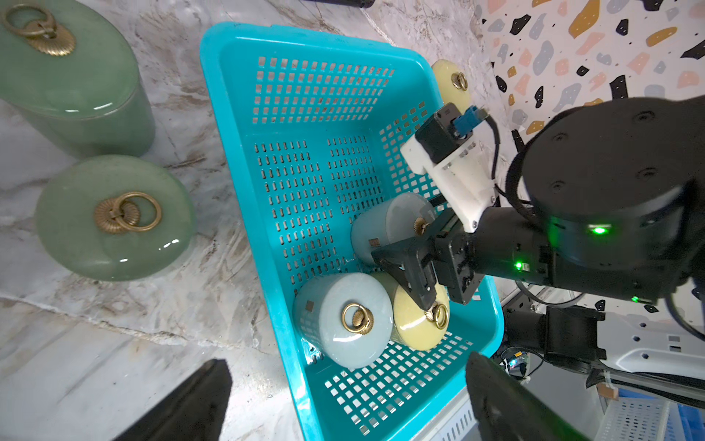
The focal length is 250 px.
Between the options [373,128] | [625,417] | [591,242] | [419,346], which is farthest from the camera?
[625,417]

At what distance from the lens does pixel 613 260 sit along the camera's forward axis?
12.3 centimetres

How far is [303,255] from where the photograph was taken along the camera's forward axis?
299 millimetres

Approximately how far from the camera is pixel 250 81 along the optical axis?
0.23m

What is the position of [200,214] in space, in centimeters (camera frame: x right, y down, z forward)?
(-15.3, -1.3, 25.5)

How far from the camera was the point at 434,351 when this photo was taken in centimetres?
29.4

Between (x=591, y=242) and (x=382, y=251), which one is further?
(x=382, y=251)

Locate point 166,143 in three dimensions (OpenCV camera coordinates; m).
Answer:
(-0.184, -0.081, 0.249)

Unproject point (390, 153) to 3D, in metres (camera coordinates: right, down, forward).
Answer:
(0.061, -0.103, 0.361)

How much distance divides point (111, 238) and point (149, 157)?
126 mm

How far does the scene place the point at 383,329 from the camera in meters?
0.23

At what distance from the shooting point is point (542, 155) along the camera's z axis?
128mm

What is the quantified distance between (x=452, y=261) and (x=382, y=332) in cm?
9.2

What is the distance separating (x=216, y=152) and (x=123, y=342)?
18.6 centimetres

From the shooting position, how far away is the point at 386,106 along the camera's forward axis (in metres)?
0.34

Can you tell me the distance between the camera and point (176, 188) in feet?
0.57

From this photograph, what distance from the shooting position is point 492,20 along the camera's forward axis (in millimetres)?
627

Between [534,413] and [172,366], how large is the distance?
276mm

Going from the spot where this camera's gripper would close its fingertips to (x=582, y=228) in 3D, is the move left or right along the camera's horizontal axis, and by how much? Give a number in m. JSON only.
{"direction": "right", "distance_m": 0.106}

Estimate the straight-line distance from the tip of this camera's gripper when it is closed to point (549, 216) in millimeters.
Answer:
115

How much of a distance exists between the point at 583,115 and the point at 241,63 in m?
0.24

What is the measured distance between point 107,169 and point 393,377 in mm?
297

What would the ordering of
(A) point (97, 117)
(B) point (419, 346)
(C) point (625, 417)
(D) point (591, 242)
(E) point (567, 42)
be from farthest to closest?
(C) point (625, 417) > (E) point (567, 42) > (B) point (419, 346) > (A) point (97, 117) > (D) point (591, 242)

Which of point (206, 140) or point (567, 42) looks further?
point (567, 42)

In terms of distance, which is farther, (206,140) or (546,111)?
(546,111)

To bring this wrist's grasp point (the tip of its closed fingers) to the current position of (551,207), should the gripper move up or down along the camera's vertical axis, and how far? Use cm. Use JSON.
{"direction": "up", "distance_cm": 6.0}

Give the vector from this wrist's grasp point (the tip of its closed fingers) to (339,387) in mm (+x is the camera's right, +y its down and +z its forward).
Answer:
(-10, 112, 175)
